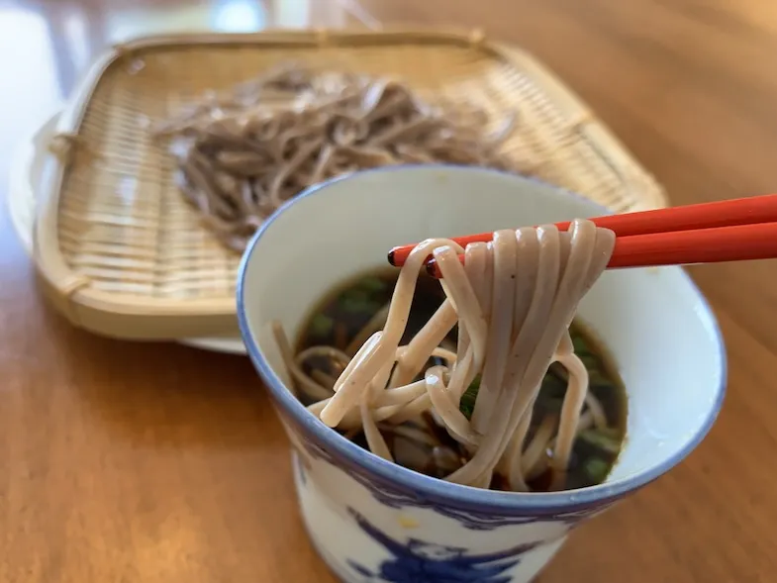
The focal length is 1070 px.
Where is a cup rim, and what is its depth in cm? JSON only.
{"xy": [438, 484], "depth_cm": 20.9}
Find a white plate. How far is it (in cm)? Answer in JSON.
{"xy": [26, 211], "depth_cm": 31.5}
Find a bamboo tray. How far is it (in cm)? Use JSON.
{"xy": [161, 239], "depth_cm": 32.5}
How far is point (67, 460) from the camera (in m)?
0.272
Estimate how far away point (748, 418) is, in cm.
29.8
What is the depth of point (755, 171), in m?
0.395
